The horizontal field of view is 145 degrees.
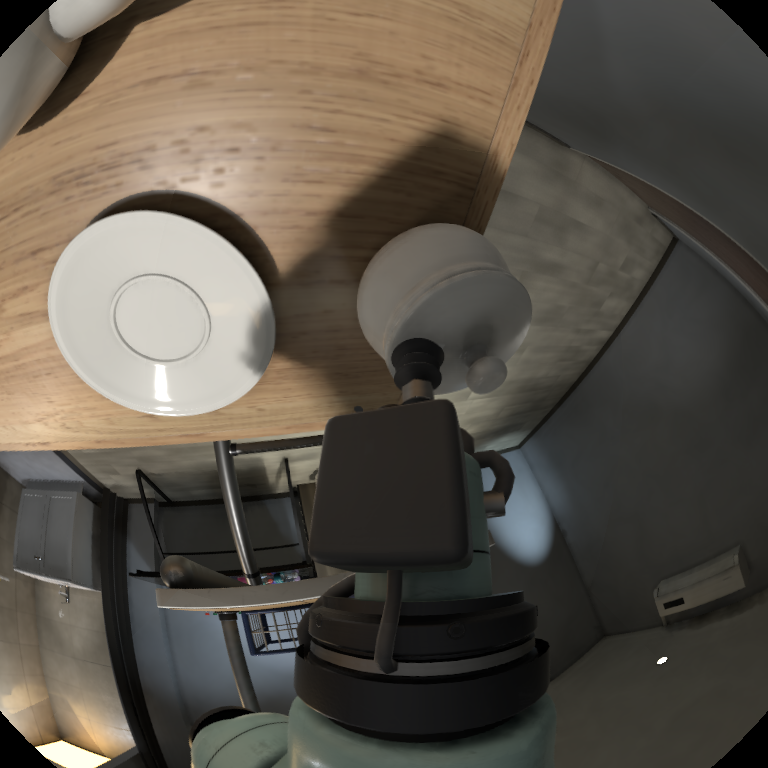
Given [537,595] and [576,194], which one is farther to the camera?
[537,595]

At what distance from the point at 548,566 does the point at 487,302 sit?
10.574 feet

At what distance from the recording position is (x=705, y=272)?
1.116m

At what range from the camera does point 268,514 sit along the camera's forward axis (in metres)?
2.219

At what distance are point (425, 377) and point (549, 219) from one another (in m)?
1.387

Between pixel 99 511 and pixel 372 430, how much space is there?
308.8 centimetres

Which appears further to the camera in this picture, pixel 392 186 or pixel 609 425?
pixel 609 425

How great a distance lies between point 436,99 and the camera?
0.332 feet

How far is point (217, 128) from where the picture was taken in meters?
0.087

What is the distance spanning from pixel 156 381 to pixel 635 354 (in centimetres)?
269.8

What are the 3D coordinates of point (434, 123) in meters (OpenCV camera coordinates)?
(0.025, -0.131, 0.112)

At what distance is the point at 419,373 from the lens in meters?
0.120

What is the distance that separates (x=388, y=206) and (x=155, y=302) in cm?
14.2

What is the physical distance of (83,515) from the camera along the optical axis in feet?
4.529

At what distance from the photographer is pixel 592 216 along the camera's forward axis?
3.556 feet

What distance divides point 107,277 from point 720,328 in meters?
2.579

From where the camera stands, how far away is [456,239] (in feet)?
0.405

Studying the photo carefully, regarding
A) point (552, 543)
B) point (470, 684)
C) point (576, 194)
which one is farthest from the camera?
point (552, 543)

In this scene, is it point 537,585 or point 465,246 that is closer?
point 465,246

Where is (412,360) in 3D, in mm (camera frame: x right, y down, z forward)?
(12, -10, 123)

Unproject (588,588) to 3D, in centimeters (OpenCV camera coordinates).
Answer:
(207.8, 207.8, 209.6)

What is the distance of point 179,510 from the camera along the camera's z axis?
2.009 m

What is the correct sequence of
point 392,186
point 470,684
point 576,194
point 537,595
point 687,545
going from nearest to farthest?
point 470,684 < point 392,186 < point 576,194 < point 687,545 < point 537,595
